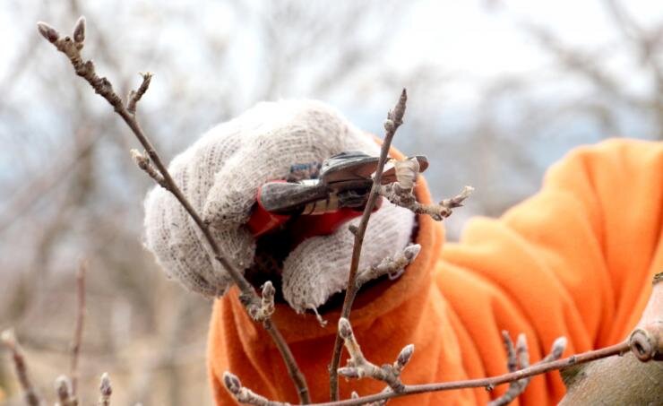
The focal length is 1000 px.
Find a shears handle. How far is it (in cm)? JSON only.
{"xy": [300, 222], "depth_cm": 53.3}
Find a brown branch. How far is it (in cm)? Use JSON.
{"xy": [361, 231], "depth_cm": 38.8}
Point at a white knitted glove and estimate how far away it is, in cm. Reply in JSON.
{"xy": [234, 200], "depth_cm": 48.8}
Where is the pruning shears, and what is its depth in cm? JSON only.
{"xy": [321, 196], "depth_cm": 45.5}
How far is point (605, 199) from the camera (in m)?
0.777
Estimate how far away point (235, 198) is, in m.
0.488
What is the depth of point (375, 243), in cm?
53.3
